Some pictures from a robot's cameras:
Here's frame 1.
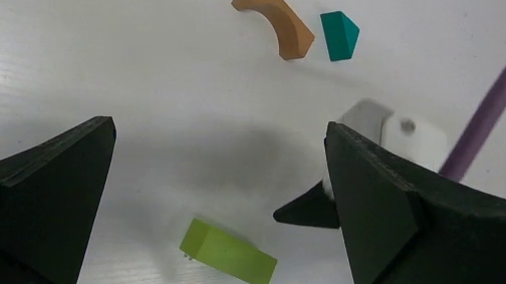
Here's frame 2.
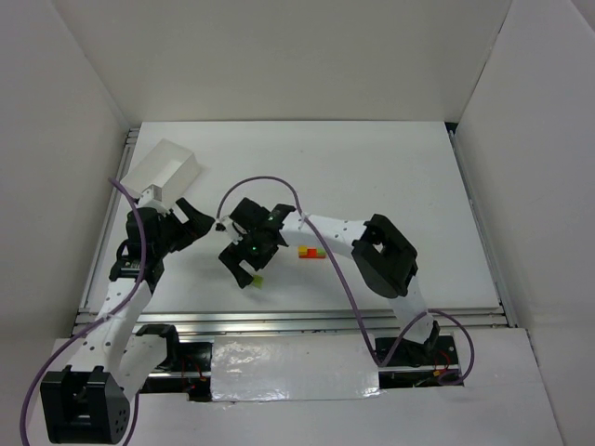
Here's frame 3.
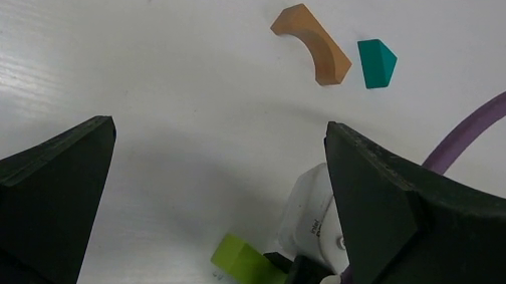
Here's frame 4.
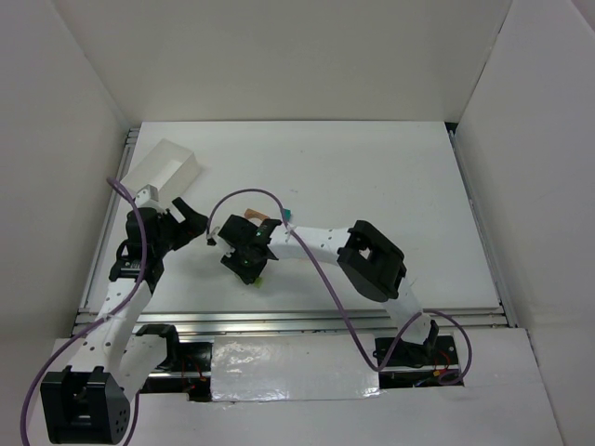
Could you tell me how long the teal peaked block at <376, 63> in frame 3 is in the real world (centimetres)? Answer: I make the teal peaked block at <376, 63> in frame 3 about 4.7 centimeters.
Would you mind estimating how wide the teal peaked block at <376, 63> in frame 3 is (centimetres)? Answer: Roughly 3.4 centimeters.
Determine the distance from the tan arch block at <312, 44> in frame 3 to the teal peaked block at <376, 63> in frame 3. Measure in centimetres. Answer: Around 7.6 centimeters.
